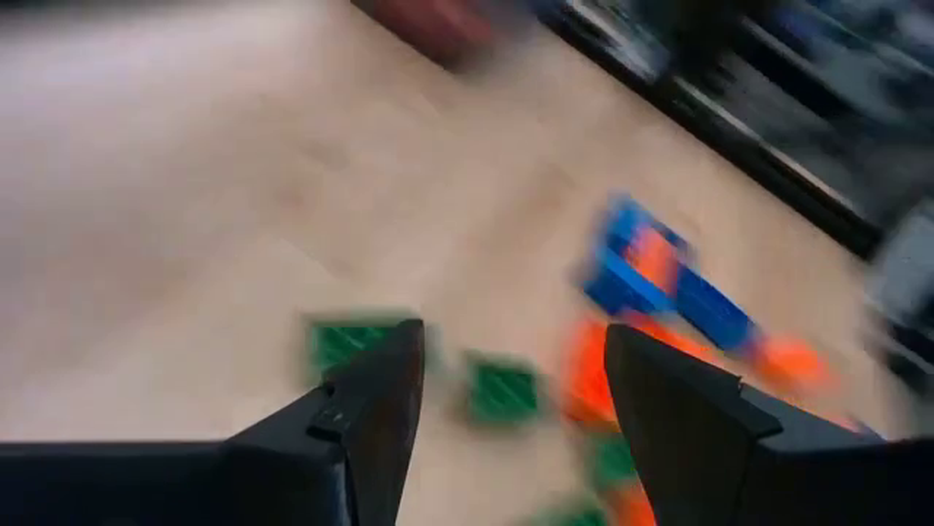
[request] The blue block seen at (711, 313) would fall on which page of a book spread, right or left, if the image is printed as-is?
A) right B) left
[reply] A
[request] If you average the pixel positions of the blue block seen at (711, 313) and the green block seen at (504, 389), is the result to the left or right of the blue block seen at (711, 313)?
A) right B) left
[reply] B
[request] If a scanner read this picture from top to bottom, which of the blue block seen at (711, 313) or the orange block seen at (588, 408) would get scanned last?
A) the blue block B) the orange block
[reply] B
